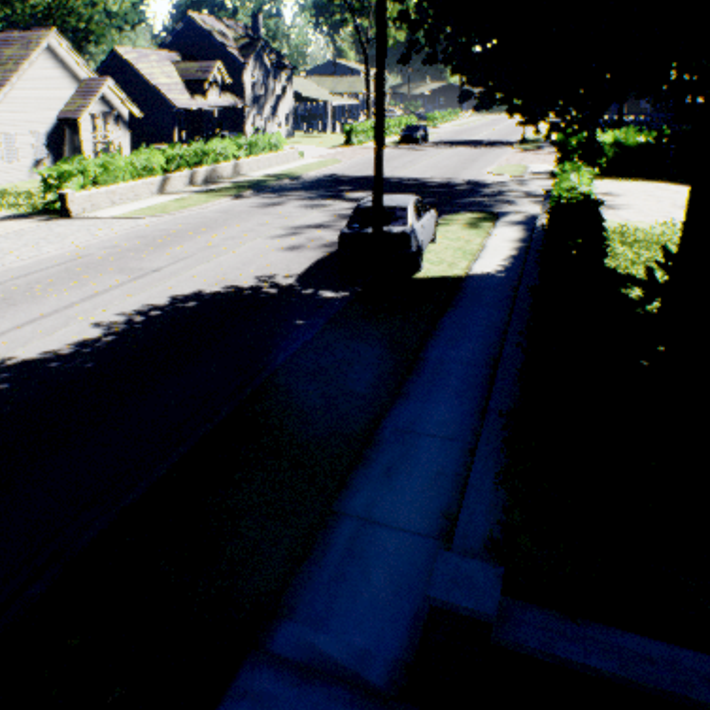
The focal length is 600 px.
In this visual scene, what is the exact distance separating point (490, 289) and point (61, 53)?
2962 cm

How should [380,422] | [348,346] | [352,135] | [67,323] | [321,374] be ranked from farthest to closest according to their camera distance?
[352,135] → [67,323] → [348,346] → [321,374] → [380,422]

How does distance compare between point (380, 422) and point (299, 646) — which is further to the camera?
point (380, 422)

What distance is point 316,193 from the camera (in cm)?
2588

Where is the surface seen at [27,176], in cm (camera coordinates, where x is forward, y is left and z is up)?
(2980, 1736, 939)

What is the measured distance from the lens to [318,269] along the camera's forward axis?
49.0 feet

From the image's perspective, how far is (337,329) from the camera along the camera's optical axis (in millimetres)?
10974

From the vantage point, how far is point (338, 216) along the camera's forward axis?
21.2 meters

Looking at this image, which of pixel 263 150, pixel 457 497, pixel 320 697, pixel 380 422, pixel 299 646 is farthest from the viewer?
pixel 263 150

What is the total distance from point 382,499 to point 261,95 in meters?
52.7

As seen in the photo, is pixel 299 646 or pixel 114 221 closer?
pixel 299 646

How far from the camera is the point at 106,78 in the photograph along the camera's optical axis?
31.6 meters

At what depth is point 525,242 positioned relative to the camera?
17.3 meters

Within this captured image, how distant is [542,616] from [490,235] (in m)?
14.9

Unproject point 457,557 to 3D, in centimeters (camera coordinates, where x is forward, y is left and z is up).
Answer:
(465, -72, -140)

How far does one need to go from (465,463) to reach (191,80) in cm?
4506

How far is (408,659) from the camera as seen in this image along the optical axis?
499 cm

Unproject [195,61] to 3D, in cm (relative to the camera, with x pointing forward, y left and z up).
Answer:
(4449, 1267, 2339)

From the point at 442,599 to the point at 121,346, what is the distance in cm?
777

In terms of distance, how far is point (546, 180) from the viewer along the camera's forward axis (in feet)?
97.4

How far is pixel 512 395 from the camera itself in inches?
286

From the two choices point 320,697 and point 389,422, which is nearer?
point 320,697

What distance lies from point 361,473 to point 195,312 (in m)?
6.23
